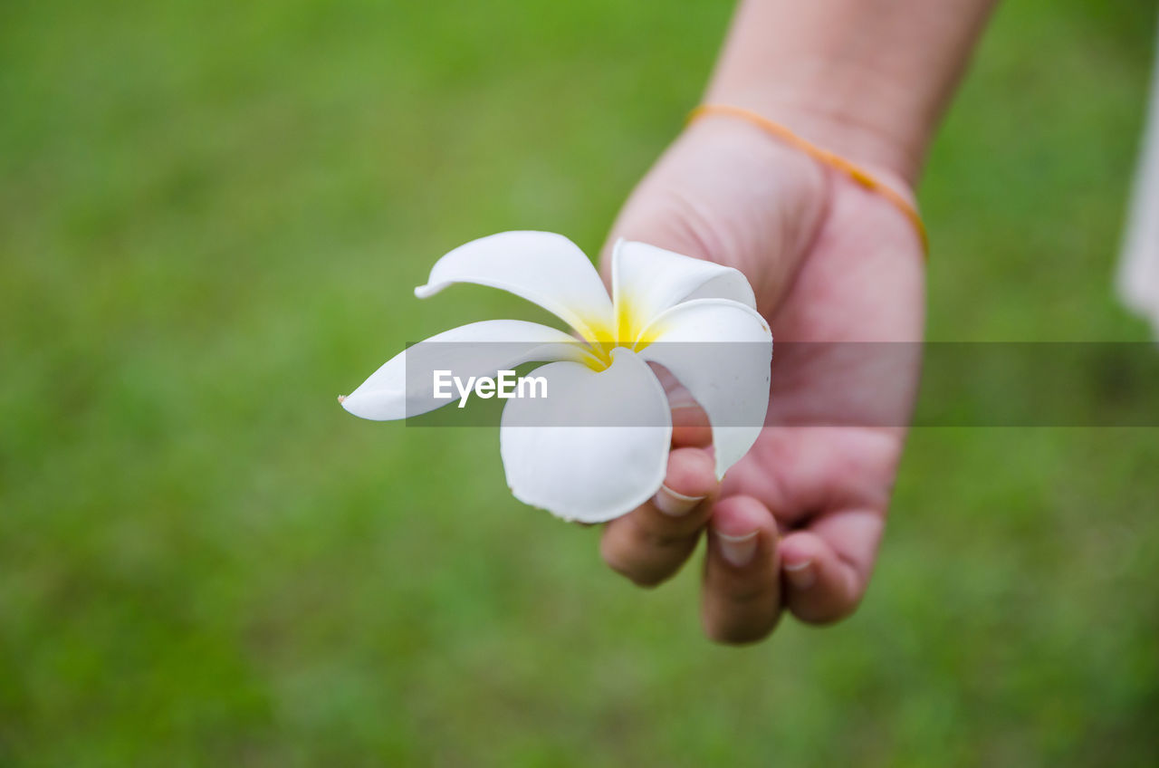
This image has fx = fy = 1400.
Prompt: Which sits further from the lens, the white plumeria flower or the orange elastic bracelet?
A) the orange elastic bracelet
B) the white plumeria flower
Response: A

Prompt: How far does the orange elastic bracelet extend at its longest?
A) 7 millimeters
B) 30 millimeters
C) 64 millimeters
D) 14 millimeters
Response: C

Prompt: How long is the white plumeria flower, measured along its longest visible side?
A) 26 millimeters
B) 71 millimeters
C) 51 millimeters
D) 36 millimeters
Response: B

